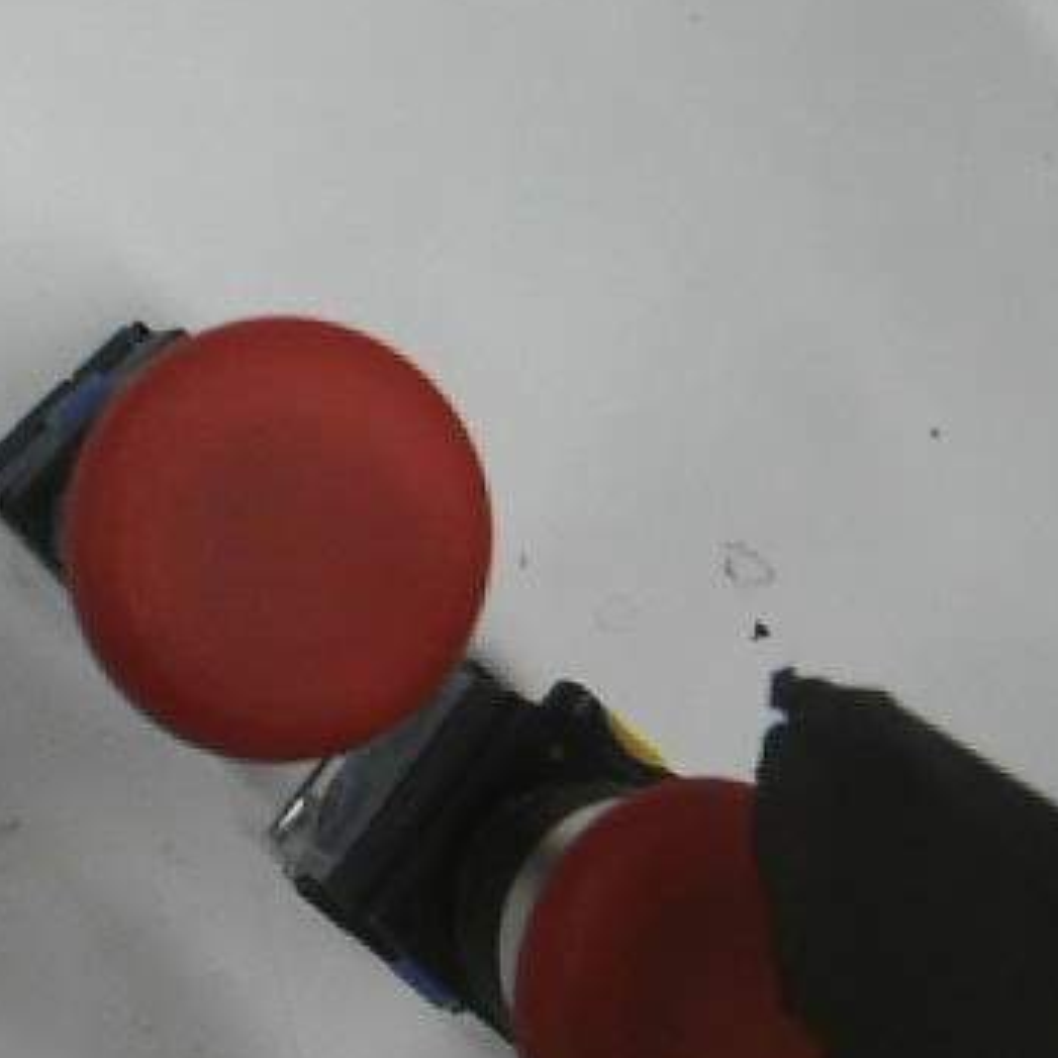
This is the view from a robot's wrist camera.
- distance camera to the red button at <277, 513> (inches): 5.1
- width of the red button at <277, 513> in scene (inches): 1.5
